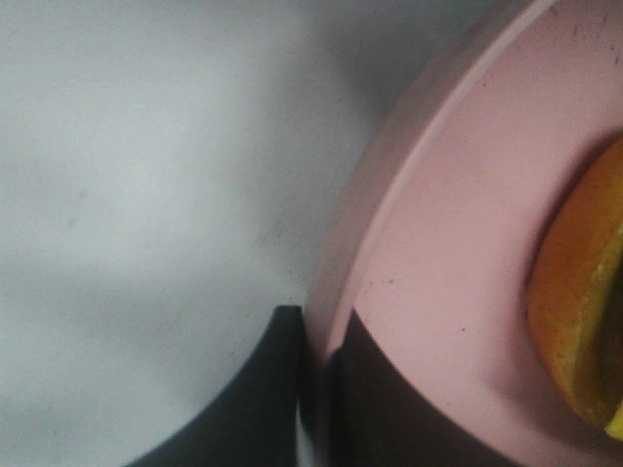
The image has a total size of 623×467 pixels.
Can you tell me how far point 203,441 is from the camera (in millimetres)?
65

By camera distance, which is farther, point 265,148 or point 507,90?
point 265,148

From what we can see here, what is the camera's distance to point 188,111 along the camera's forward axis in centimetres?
17.9

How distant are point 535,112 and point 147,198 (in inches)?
5.18

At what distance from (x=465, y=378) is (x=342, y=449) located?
0.197 feet

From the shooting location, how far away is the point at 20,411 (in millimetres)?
177

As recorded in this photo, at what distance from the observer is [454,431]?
68 mm

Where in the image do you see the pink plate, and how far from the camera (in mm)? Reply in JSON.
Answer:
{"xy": [458, 243], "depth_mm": 123}

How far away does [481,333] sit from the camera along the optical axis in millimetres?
133

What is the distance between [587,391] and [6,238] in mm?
180

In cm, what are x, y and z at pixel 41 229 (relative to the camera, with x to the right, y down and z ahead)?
(-9.0, 0.5, 16.3)

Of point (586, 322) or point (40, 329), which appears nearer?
point (586, 322)

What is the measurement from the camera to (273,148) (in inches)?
8.00

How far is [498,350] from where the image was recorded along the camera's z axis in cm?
13.7

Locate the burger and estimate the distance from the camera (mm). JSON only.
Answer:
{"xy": [585, 321], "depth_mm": 127}

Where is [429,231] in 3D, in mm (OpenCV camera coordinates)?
(28, 4, 117)

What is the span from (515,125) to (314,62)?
0.348ft

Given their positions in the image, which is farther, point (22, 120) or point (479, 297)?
point (22, 120)

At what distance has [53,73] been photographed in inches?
5.98
